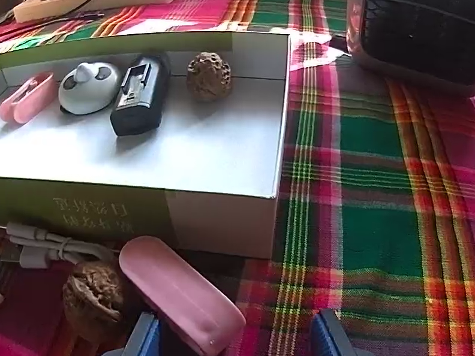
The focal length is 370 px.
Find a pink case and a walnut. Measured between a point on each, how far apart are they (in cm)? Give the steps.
Pink case: pixel (195, 309), depth: about 11.1 cm
Walnut: pixel (209, 74), depth: about 19.8 cm
Difference in the image plane: about 11.2 cm
Depth difference = 19.8 - 11.1 = 8.7 cm
Distance = sqrt(difference in the image plane^2 + depth difference^2) = sqrt(11.2^2 + 8.7^2) = 14.2 cm
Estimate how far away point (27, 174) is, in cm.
18.7
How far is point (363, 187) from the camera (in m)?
0.17
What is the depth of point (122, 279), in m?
0.12
